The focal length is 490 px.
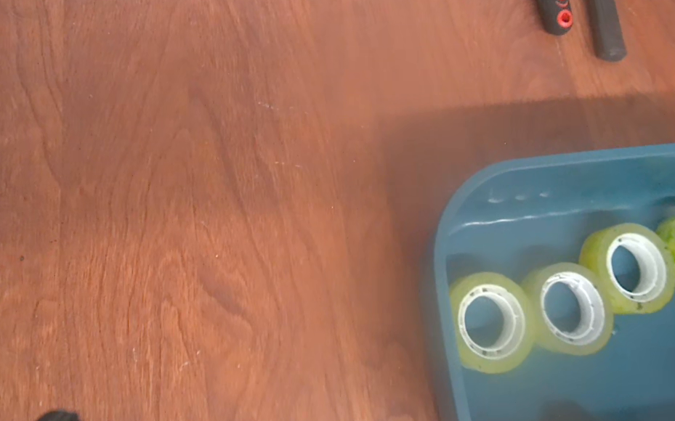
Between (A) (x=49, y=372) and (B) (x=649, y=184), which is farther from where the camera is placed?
(B) (x=649, y=184)

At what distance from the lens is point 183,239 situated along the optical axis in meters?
0.283

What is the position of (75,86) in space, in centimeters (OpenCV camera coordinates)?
(-16.3, -7.3, 29.1)

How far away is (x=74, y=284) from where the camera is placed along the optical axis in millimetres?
271

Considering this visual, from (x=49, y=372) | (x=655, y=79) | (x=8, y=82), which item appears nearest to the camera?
(x=49, y=372)

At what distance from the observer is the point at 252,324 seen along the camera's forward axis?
280 mm

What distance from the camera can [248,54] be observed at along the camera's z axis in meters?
0.308

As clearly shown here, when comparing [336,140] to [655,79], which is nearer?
[336,140]

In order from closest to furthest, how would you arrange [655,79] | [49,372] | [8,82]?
[49,372], [8,82], [655,79]

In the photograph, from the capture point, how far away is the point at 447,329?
228mm

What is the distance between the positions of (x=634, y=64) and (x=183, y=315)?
1.094 feet

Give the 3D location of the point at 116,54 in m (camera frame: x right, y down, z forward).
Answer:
(-0.142, -0.094, 0.298)

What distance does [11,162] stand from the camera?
27.9 centimetres

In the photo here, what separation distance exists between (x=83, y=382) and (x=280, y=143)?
0.161 m

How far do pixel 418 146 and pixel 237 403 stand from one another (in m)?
0.173

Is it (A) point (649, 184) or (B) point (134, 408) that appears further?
(A) point (649, 184)

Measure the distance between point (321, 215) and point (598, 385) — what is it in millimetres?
177

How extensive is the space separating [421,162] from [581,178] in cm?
8.9

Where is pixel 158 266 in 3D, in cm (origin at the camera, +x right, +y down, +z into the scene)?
(-10.1, 2.8, 27.9)

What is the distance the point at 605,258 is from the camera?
291 millimetres

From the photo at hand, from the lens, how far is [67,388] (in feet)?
0.861

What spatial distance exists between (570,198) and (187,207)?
227mm

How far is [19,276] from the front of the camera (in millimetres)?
269
